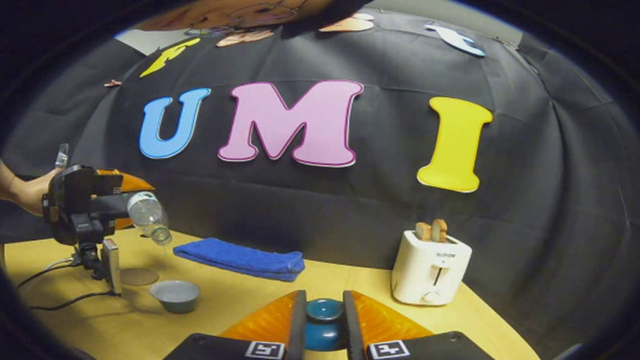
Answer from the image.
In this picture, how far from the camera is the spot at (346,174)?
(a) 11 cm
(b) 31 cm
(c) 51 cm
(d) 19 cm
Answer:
c
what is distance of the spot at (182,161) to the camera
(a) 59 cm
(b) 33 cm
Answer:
a
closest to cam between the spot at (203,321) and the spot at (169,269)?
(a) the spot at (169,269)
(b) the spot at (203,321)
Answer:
b
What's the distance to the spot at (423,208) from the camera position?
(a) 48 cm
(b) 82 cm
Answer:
a
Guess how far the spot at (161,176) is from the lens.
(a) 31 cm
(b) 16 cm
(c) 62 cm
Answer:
c
